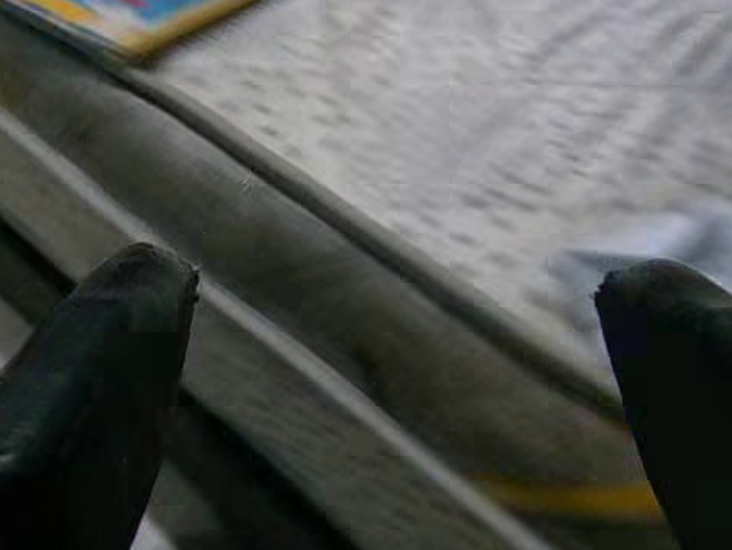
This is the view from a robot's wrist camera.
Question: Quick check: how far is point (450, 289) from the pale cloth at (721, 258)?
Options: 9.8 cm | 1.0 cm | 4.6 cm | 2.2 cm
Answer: 9.8 cm

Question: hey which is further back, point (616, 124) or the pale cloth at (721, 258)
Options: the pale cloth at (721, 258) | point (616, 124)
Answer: point (616, 124)

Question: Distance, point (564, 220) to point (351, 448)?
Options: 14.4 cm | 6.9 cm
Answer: 14.4 cm

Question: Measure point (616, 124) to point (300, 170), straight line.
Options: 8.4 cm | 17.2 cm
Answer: 17.2 cm

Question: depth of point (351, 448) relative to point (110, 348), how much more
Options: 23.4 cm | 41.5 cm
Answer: 23.4 cm

